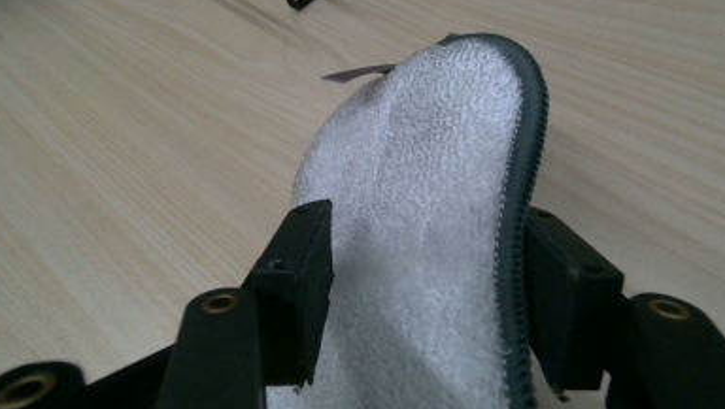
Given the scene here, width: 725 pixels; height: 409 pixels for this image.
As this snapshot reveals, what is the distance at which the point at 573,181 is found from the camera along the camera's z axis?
5.90 inches

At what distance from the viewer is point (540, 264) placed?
0.08 metres

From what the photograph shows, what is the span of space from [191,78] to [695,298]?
0.23 metres

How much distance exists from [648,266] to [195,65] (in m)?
0.22

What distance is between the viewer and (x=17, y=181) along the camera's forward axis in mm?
192

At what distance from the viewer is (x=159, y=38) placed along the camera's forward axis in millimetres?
223

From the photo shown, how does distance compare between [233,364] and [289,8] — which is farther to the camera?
[289,8]

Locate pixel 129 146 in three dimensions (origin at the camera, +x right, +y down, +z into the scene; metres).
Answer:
(-0.107, -0.027, 0.192)

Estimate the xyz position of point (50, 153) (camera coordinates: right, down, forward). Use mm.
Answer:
(-147, -24, 197)

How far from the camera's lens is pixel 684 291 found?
0.13 meters

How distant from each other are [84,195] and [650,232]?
226 millimetres

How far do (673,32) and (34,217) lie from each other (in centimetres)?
28.9

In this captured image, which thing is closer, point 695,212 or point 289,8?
point 695,212

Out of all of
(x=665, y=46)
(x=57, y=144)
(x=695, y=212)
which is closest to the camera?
(x=695, y=212)

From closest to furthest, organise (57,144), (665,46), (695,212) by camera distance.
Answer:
1. (695,212)
2. (665,46)
3. (57,144)

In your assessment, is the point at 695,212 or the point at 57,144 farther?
the point at 57,144

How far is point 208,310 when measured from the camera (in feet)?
0.21

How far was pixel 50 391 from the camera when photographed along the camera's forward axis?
0.172ft

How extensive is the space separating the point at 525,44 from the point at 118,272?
0.648ft

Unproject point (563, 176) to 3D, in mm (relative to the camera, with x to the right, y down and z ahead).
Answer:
(76, -11, 152)

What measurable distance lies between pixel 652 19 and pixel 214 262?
0.708 feet

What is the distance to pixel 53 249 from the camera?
0.17 metres

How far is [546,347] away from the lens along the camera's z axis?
77 millimetres
